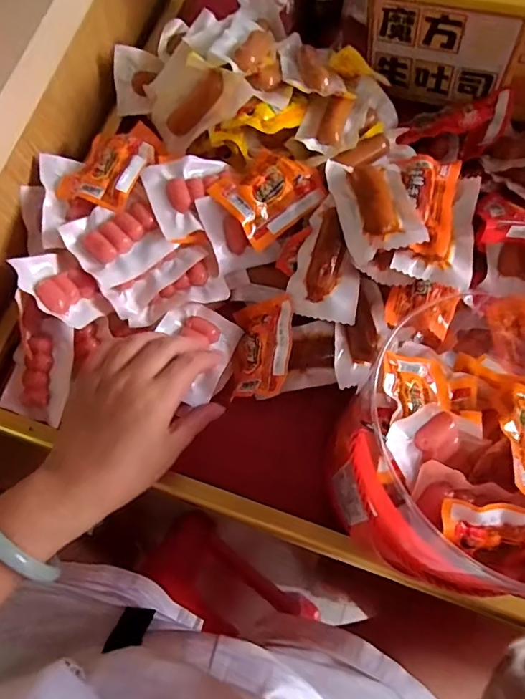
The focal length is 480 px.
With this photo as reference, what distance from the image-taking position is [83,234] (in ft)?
1.325

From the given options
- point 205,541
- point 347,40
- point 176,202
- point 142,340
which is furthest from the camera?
point 205,541

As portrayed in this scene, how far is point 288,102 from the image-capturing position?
0.436 meters

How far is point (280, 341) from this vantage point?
404mm

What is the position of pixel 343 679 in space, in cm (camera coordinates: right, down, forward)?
(8.6, 35.0, 51.0)

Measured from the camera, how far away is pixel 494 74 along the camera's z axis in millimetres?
458

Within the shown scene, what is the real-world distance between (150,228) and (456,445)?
0.295 m

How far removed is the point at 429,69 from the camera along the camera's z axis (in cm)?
48.3

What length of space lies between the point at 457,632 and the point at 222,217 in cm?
55.7

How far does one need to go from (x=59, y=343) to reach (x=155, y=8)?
1.346ft

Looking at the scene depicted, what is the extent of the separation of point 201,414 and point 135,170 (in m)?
0.219

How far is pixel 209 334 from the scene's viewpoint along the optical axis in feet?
1.373

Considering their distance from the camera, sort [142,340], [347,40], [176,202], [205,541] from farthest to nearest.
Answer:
[205,541], [347,40], [176,202], [142,340]

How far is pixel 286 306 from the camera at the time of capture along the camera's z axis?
413 mm

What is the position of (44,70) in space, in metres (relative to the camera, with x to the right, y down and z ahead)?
(-0.177, -0.227, 0.391)

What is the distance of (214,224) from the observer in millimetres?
418

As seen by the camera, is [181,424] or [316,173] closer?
[181,424]

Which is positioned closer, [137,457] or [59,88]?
[137,457]

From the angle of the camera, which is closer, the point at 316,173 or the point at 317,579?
the point at 316,173

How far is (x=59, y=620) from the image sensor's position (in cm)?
49.1

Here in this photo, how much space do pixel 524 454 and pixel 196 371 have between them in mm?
226

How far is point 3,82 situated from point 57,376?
232mm

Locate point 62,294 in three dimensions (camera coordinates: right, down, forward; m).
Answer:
(-0.158, -0.043, 0.381)
